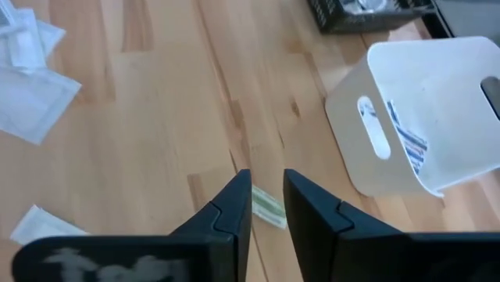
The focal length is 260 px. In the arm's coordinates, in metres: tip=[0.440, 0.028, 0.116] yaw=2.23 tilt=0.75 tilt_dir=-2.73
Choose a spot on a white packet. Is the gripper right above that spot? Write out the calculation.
White packet: pixel (37, 94)
Spot straight below the gripper: (229, 209)
Offset right in the image ≈ -0.165 m
Offset up in the image ≈ 0.086 m
Image right, in the arm's axes = (cos(yaw), sin(yaw)) = (cos(2.23), sin(2.23)) = (-0.612, 0.790)
Image up, in the arm's axes = (-sin(yaw), cos(yaw)) = (-0.790, -0.612)
Move = offset right * image right + offset up * image up = -0.165 * (-0.612, 0.790) + 0.086 * (-0.790, -0.612) = (0.033, -0.183) m
New position = tip + move = (0.440, 0.028) + (0.033, -0.183) = (0.473, -0.155) m
Length of the move = sqrt(0.033^2 + (-0.183)^2) = 0.186 m
Lined up (within 0.02 m)? 0.186 >= 0.02, so no
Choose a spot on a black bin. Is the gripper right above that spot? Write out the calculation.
Black bin: pixel (337, 20)
Spot straight below the gripper: (229, 209)
Offset right in the image ≈ 0.112 m
Offset up in the image ≈ 0.207 m
Image right, in the arm's axes = (cos(yaw), sin(yaw)) = (cos(2.23), sin(2.23)) = (-0.612, 0.790)
Image up, in the arm's axes = (-sin(yaw), cos(yaw)) = (-0.790, -0.612)
Move = offset right * image right + offset up * image up = 0.112 * (-0.612, 0.790) + 0.207 * (-0.790, -0.612) = (-0.232, -0.038) m
New position = tip + move = (0.440, 0.028) + (-0.232, -0.038) = (0.208, -0.010) m
Length of the move = sqrt((-0.232)^2 + (-0.038)^2) = 0.235 m
Lined up (within 0.02 m)? 0.235 >= 0.02, so no
